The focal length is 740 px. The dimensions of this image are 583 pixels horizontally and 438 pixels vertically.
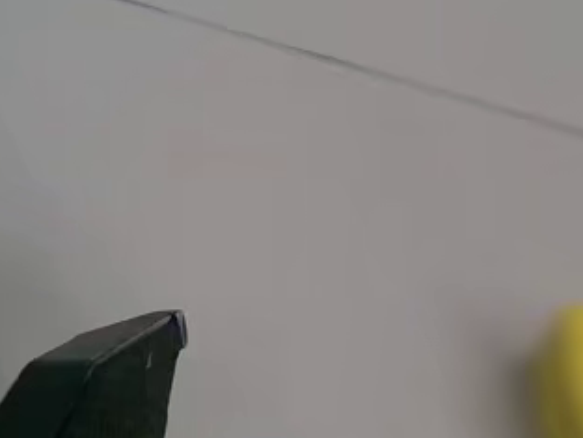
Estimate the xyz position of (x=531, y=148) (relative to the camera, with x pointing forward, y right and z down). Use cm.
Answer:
(21.7, 7.2, -2.2)

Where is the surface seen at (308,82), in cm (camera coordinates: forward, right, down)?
(23.2, 0.6, -4.2)

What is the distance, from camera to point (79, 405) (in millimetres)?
71

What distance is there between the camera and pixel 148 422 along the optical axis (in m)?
0.089

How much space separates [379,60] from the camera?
0.237m

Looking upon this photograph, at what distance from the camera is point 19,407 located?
0.234ft

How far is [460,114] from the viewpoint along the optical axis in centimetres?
22.4

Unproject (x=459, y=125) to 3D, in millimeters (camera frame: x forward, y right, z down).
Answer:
(222, 51, -28)

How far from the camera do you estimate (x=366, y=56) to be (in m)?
0.238

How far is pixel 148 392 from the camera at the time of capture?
3.54 inches

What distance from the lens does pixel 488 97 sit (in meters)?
0.229

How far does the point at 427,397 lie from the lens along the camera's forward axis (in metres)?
0.169
